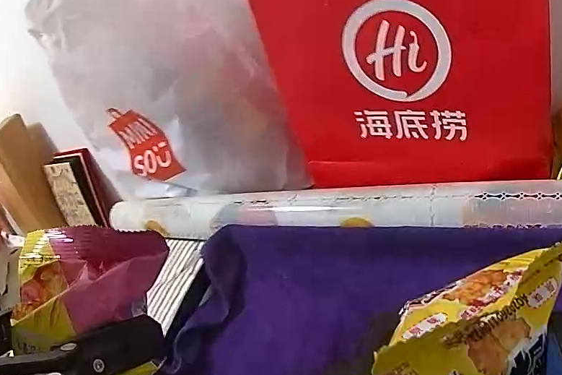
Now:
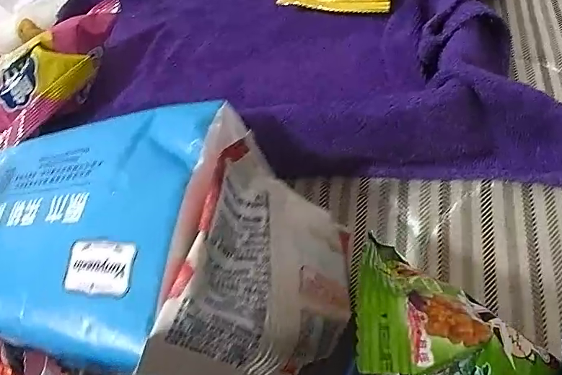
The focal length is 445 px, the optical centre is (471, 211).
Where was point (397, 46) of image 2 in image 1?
out of view
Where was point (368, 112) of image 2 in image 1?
out of view
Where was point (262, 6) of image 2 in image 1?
hidden
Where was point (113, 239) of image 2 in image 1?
out of view
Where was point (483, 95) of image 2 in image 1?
out of view
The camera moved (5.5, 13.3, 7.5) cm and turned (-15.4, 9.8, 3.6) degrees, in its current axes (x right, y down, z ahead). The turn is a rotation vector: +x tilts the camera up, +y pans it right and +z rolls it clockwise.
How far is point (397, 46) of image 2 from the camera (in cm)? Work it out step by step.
Same point in image 1: out of view, so can't triangulate
Depth by eye ≈ 20.2 cm
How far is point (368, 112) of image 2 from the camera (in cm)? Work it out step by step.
Same point in image 1: out of view, so can't triangulate
Depth by eye ≈ 14.4 cm
